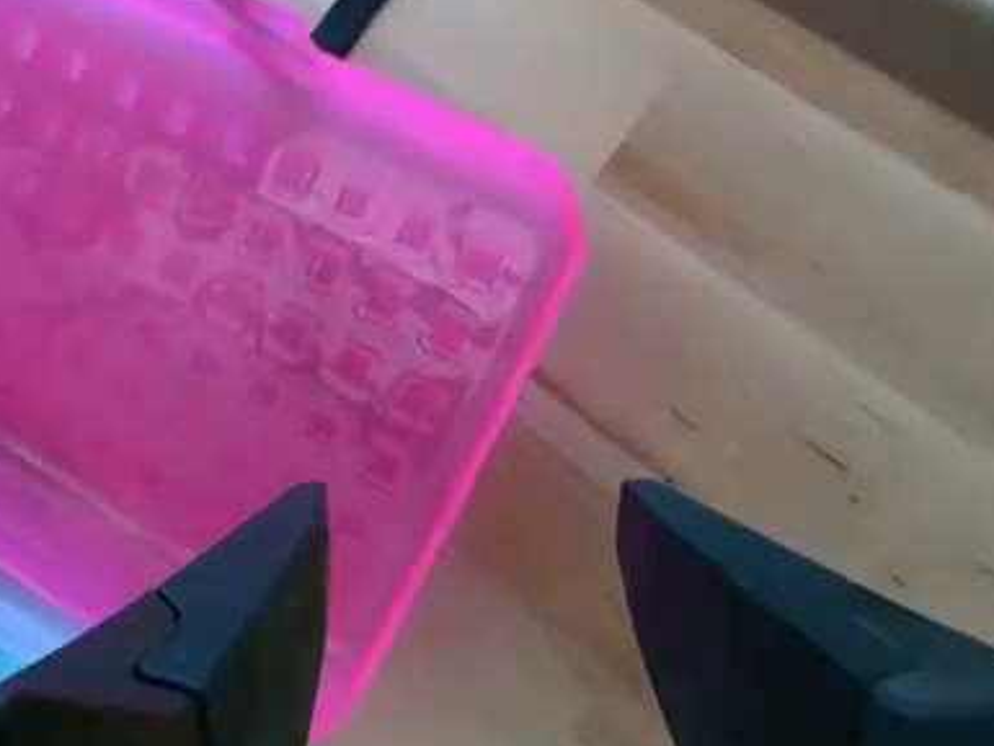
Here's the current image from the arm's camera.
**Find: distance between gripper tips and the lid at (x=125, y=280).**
14.7 centimeters

